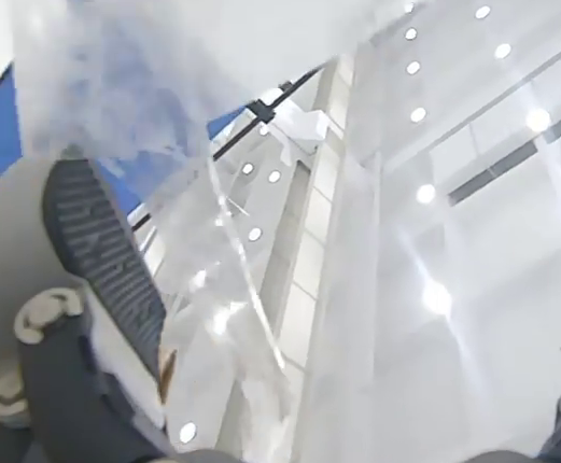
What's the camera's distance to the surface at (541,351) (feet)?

About 14.0 ft

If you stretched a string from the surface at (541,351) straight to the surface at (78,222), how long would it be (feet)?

About 15.9 ft

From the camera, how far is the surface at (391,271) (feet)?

About 18.7 ft

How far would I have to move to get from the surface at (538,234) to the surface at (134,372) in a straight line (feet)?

About 17.4 ft

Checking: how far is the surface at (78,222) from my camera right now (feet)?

About 0.3 ft

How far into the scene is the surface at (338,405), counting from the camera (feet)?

About 17.4 ft

